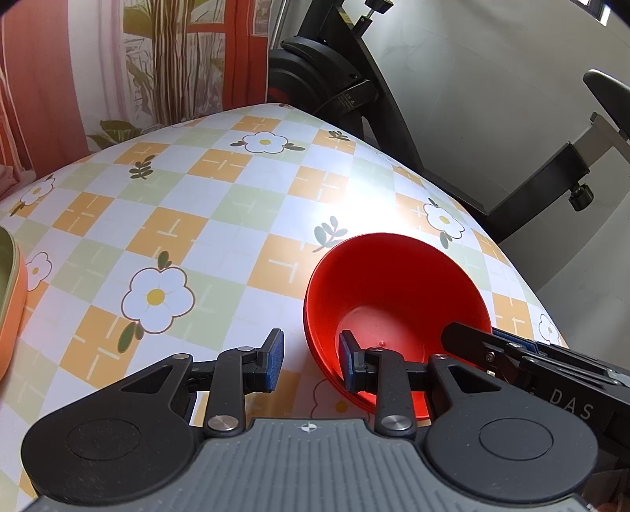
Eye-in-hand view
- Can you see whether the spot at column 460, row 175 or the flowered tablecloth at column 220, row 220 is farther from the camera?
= spot at column 460, row 175
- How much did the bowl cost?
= Can't tell from the photo.
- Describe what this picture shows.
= A black gripper is in front of a red bowl tipped on its side on a checked, flowered tablecloth, with another robot arm at the right and exercise equipment and a curtain in the background.
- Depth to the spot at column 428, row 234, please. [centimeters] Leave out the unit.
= 29.7
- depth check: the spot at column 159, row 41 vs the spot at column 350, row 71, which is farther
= spot at column 350, row 71
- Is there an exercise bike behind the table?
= Yes, part of what looks like a black exercise bike is behind the table.
